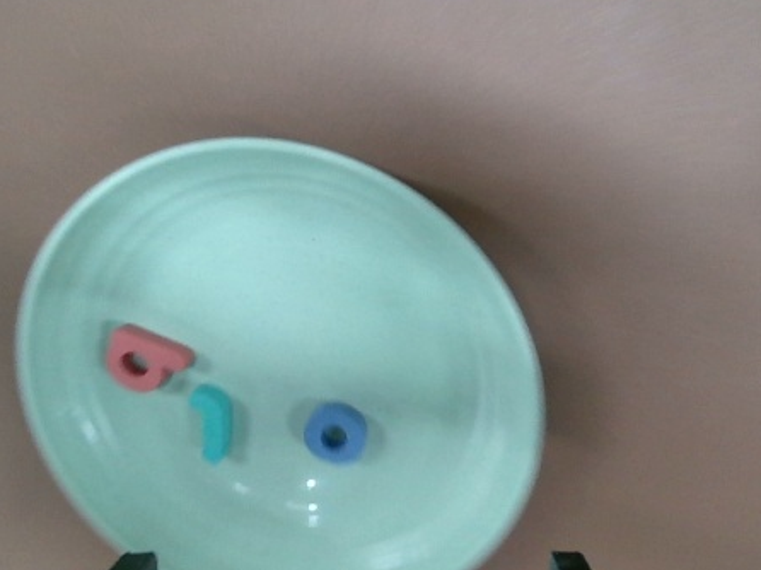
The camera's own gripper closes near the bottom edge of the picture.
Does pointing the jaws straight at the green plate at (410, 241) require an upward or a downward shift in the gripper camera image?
up
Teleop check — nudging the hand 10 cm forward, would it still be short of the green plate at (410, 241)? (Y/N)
N.
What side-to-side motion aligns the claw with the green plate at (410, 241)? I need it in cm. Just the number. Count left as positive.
-1.5
